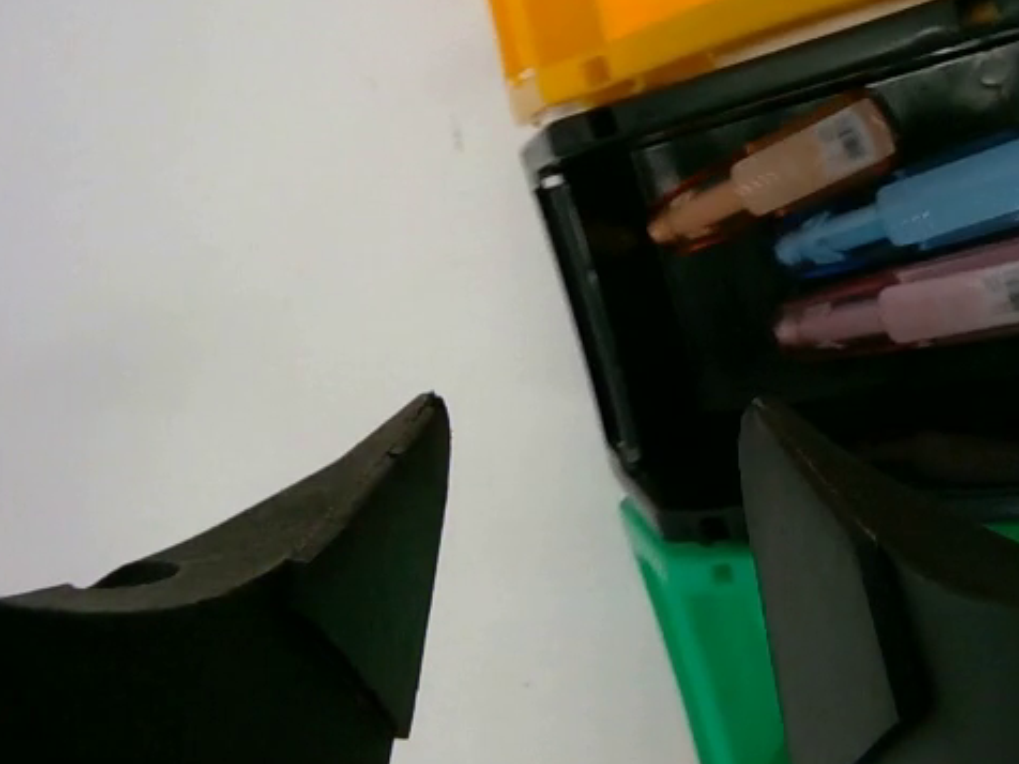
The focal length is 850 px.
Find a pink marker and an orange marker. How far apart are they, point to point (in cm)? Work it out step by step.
Pink marker: at (917, 296), depth: about 24.8 cm
Orange marker: at (778, 167), depth: about 25.6 cm
Difference in the image plane: about 5.6 cm
Depth difference = 25.6 - 24.8 = 0.8 cm
Distance = sqrt(difference in the image plane^2 + depth difference^2) = sqrt(5.6^2 + 0.8^2) = 5.7 cm
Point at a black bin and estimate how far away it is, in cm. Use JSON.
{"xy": [583, 279], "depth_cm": 26.8}
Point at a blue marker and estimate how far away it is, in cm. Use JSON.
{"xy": [928, 200], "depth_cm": 24.2}
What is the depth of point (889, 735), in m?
0.074
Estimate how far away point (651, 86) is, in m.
0.210
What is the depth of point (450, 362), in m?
0.355
